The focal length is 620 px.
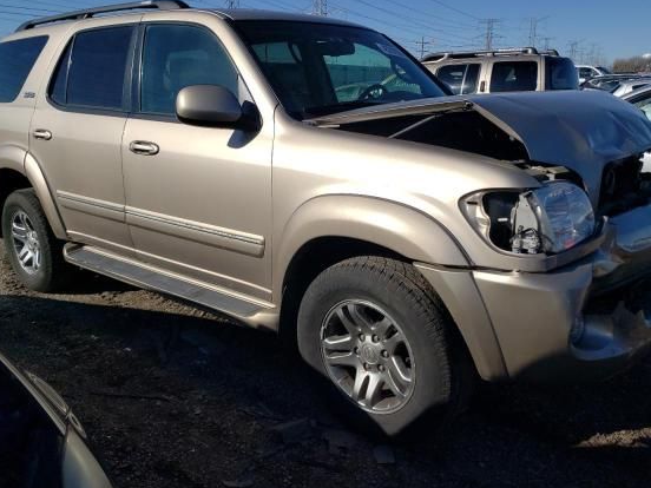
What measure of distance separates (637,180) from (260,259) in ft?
6.53

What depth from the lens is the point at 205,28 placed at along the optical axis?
337 centimetres

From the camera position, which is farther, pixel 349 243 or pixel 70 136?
pixel 70 136

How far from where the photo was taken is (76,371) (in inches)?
139

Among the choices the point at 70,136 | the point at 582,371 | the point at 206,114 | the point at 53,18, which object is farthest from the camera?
the point at 53,18

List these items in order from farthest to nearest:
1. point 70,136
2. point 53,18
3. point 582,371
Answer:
point 53,18
point 70,136
point 582,371

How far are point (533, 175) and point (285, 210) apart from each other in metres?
1.10

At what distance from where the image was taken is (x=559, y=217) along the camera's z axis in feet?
7.67

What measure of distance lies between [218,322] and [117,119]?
145 centimetres

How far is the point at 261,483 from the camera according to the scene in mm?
2562

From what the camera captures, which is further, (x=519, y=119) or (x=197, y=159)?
(x=197, y=159)

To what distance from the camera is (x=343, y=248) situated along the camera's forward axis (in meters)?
2.84

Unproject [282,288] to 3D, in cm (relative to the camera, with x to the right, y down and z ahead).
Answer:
(-21, 21, 304)

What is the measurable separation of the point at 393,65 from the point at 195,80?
131 centimetres

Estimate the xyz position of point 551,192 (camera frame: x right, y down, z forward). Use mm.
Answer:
(854, -194, 2350)

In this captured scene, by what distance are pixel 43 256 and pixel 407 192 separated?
3.22m

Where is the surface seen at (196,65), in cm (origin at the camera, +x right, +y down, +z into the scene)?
(-71, -98, 342)

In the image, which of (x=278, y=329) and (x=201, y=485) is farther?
(x=278, y=329)

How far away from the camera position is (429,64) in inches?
427

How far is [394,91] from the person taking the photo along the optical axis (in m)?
3.80

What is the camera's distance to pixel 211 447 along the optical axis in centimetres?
281

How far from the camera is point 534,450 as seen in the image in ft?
9.08

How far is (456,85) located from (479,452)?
335 inches
